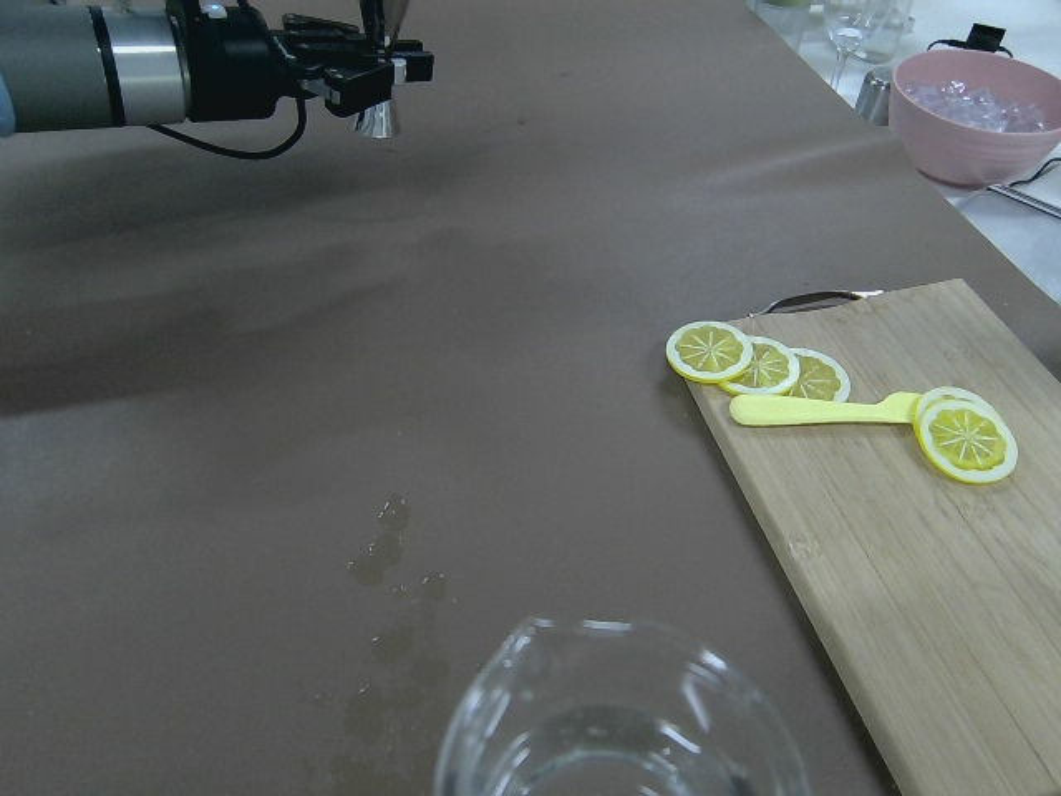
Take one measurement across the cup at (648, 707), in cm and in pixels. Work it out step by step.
Physical span ≈ 15.9 cm
Opposite edges: (458, 707), (771, 707)
Span in pixels = 771 − 458 = 313 px
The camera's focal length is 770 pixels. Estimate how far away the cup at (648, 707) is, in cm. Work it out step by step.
Depth = focal length × physical span ÷ span in pixels = 770 × 15.9 ÷ 313 = 39.1 cm
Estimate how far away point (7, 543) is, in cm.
45.2
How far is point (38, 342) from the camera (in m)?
0.564
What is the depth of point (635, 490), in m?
0.479
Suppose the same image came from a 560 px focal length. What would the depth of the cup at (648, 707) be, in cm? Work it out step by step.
Depth = focal length × physical span ÷ span in pixels = 560 × 15.9 ÷ 313 = 28.4 cm
